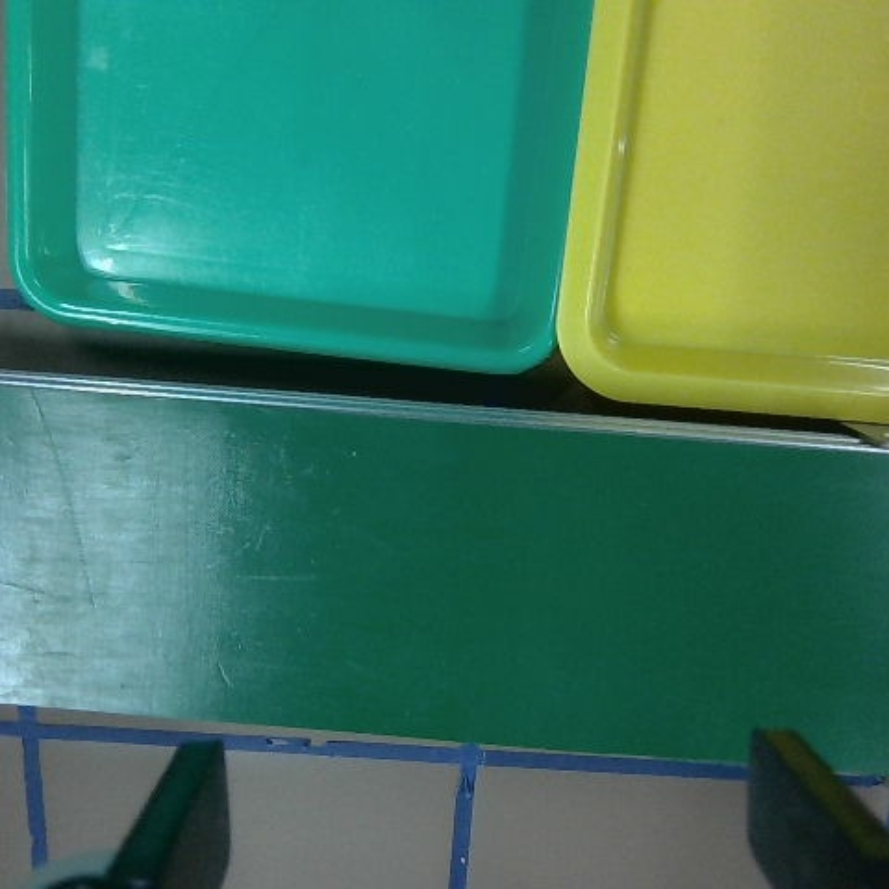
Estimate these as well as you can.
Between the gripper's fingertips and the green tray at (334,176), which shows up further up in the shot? The green tray at (334,176).
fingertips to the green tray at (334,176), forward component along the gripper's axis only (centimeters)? 25.0 cm.
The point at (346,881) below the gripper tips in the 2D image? Yes.
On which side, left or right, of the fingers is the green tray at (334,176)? Left.
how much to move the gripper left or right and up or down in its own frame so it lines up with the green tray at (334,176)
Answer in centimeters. Left by 5.1 cm, up by 15.3 cm.
